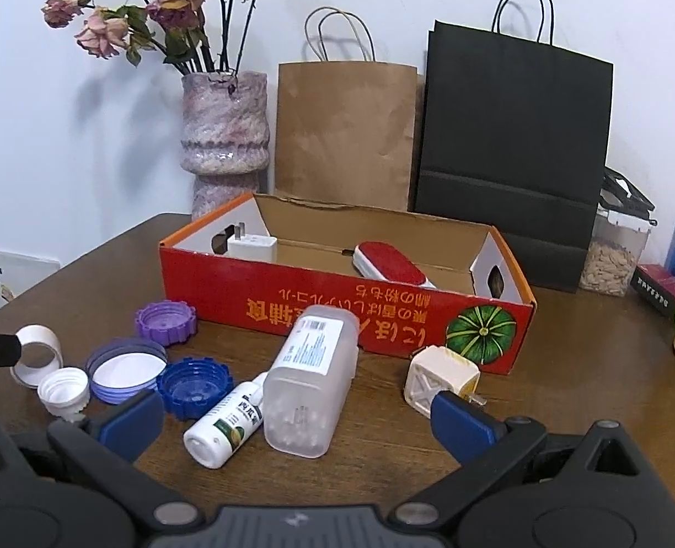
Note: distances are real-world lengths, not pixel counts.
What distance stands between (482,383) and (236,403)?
201 mm

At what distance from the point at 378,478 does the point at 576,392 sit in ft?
0.687

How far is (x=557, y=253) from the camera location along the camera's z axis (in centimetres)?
50.0

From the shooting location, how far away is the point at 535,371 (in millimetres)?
339

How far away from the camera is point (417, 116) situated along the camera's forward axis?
54.0cm

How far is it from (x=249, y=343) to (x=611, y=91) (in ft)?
1.756

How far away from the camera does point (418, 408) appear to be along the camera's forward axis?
282 mm

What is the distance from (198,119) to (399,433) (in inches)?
18.32

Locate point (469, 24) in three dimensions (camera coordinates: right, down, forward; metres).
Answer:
(0.204, -0.374, 0.509)

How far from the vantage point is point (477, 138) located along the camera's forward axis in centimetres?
47.8

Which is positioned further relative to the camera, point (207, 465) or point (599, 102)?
point (599, 102)

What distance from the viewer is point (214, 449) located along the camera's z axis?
20.6 cm

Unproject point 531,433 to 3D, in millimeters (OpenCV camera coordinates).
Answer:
(45, 35, 81)

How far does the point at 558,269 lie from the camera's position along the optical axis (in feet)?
1.659

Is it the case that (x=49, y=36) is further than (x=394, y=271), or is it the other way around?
(x=49, y=36)

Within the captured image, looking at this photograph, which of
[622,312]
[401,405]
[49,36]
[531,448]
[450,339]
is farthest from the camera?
[49,36]

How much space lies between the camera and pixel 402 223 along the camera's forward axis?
0.523 metres

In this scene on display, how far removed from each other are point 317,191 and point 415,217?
15.2 cm

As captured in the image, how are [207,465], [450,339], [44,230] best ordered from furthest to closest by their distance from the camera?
[44,230]
[450,339]
[207,465]

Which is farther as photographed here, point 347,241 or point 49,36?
point 49,36

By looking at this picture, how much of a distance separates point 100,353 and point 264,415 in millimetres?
158

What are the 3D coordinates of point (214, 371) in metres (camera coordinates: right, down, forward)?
(-0.087, 0.070, 0.277)

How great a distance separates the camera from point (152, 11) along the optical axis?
0.381 m
